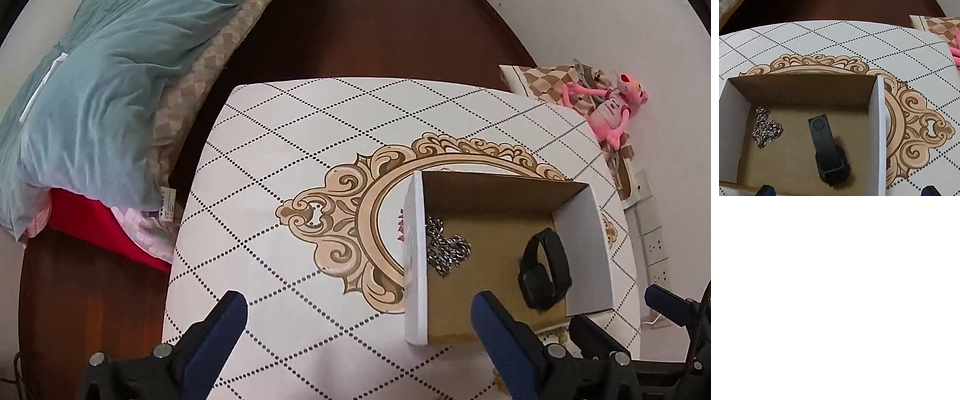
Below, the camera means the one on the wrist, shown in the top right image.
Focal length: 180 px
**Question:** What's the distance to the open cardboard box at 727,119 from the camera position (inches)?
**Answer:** Around 7.3 in.

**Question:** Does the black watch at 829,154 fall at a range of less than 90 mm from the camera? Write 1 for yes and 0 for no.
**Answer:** 0

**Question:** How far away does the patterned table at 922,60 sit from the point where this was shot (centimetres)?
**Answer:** Around 28.1 cm.

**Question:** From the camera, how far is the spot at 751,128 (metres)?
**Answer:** Around 0.226 m.

